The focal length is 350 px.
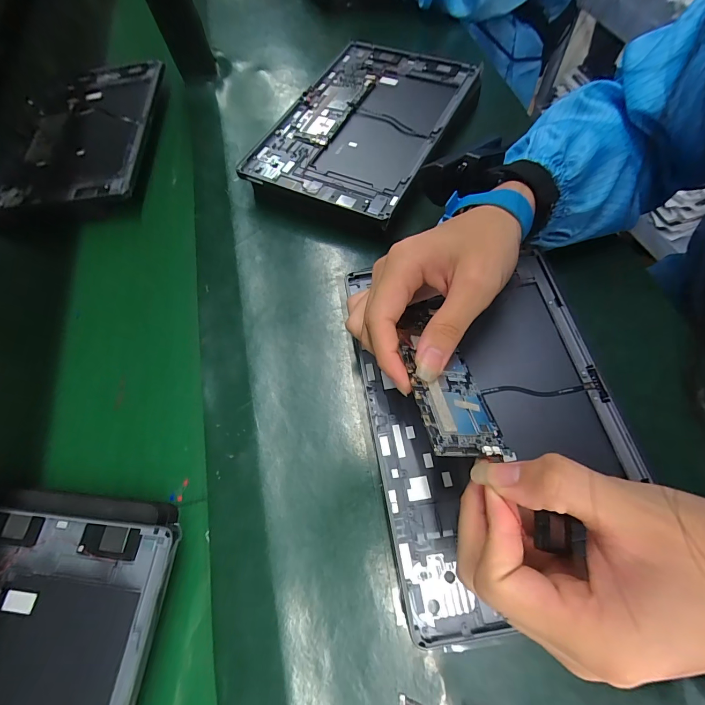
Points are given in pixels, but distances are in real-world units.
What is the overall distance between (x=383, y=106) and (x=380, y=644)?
458 millimetres

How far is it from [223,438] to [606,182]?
347 mm

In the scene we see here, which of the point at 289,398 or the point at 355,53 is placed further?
the point at 355,53

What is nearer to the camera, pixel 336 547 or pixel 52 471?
pixel 336 547

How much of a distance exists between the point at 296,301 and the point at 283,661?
0.817ft

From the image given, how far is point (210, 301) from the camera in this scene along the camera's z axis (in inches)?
12.21

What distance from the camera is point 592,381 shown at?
0.814ft

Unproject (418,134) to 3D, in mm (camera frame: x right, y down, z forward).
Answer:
(67, -221, 353)

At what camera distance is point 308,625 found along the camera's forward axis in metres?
0.203

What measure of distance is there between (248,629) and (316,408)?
140 millimetres

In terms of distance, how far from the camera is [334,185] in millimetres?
333

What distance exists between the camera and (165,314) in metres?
0.313

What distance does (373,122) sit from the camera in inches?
14.31

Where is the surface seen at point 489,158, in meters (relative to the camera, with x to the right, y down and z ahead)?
(0.107, -0.151, 0.272)

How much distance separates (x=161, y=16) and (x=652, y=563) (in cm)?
60.8

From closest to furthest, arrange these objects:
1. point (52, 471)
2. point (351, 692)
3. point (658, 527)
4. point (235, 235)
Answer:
point (658, 527) → point (351, 692) → point (52, 471) → point (235, 235)

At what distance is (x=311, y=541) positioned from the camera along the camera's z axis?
0.224 meters

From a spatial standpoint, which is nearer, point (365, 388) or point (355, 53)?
point (365, 388)

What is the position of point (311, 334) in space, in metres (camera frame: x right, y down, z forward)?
(-0.035, -0.016, 0.294)

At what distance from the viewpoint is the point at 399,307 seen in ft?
0.676

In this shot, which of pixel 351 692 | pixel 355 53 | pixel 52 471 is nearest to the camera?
pixel 351 692

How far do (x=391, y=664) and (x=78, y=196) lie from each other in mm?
477

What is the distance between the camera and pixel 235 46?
475 millimetres
